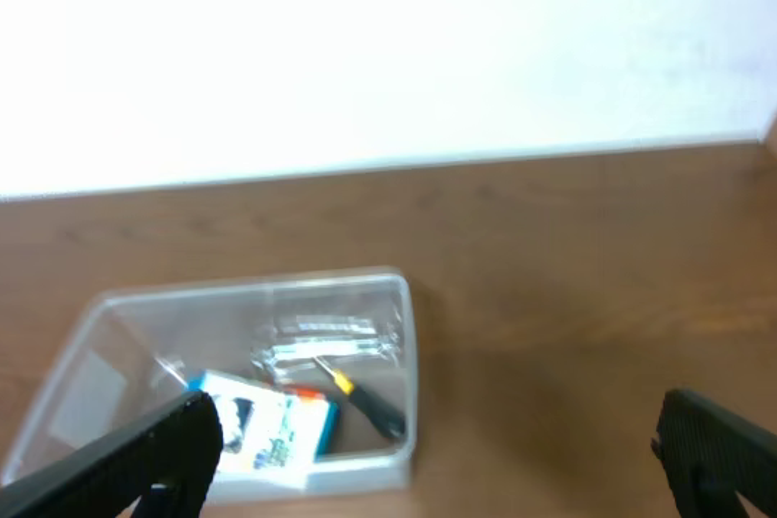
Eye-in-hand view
hand lateral shift for the screwdriver (centimetres) = left: 4
axial distance tip to the screwdriver (centimetres) = 27
